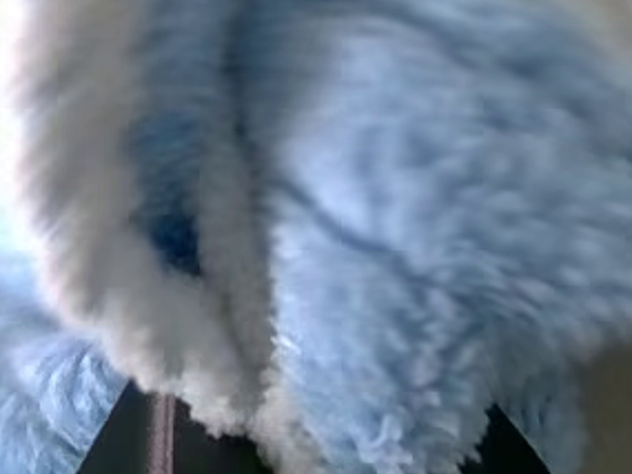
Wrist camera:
**Estimate depth: point (140, 435). Give it in cm. Use a full sentence.**
The distance from the camera to point (140, 435) comes out to 6.3 centimetres.

**what's the real distance point (460, 300) to the cloth at (378, 240)
Give it in cm. Use a full sentence.**
Taking depth into account, point (460, 300) and the cloth at (378, 240) are 0.7 centimetres apart.

**Based on this photo, what's the distance between point (593, 282) and point (559, 426) in cm? Use a full sentence.**
In the real scene, point (593, 282) and point (559, 426) are separated by 1.5 centimetres, point to point.

